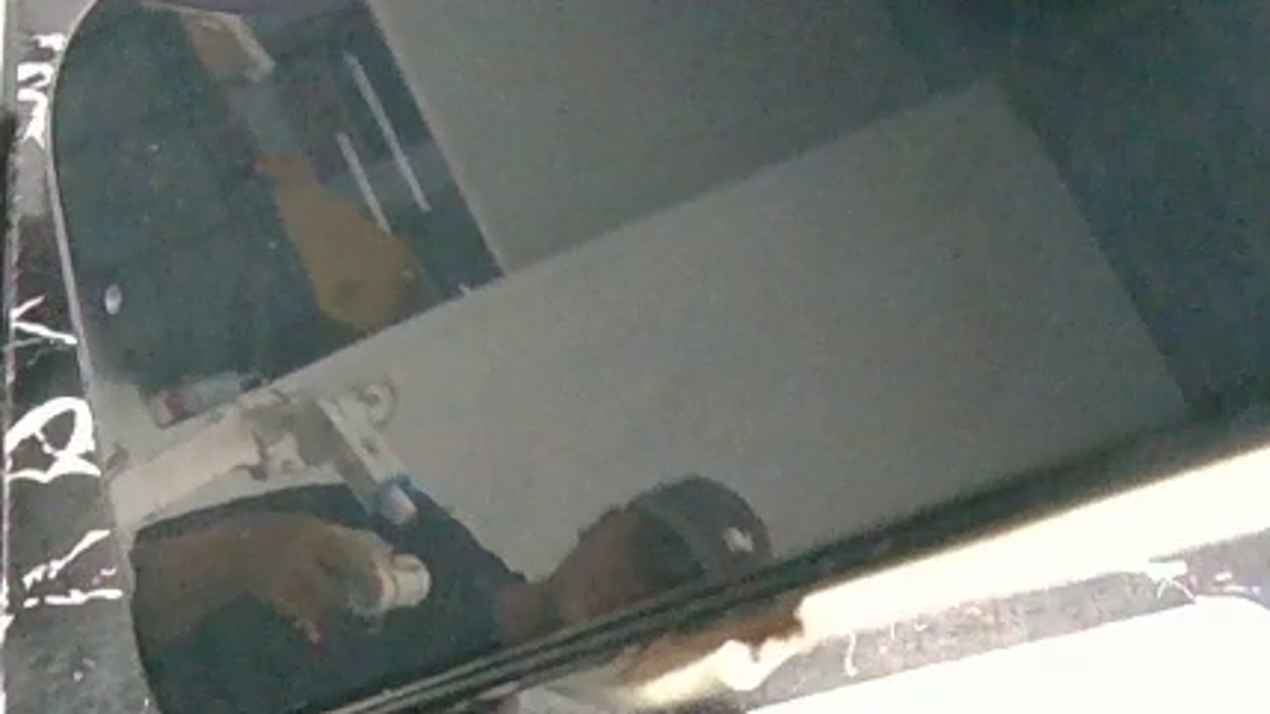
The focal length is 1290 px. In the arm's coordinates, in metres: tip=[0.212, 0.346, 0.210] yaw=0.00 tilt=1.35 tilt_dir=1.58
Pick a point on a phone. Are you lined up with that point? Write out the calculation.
Phone: pixel (697, 220)
Spot straight below the gripper: (574, 644)
Offset right in the picture ≈ 0.016 m
Offset up in the picture ≈ -0.008 m (measured parallel to the ground, though from here the point appears above the landing spot)
Picture right, in the arm's axes = (cos(yaw), sin(yaw)) = (cos(0.00), sin(0.00)) = (1.000, 0.000)
Picture up, in the arm's axes = (-sin(yaw), cos(yaw)) = (0.000, 1.000)
Move = offset right × picture right + offset up × picture up = 0.016 × (1.000, 0.000) + (-0.008) × (0.000, 1.000) = (0.016, -0.008) m
Goal = tip + move = (0.212, 0.346) + (0.016, -0.008) = (0.228, 0.338) m
Distance to move = √(0.016² + (-0.008)²) = 0.018 m
Lined up (within 0.02 m)? 0.018 < 0.02, so yes
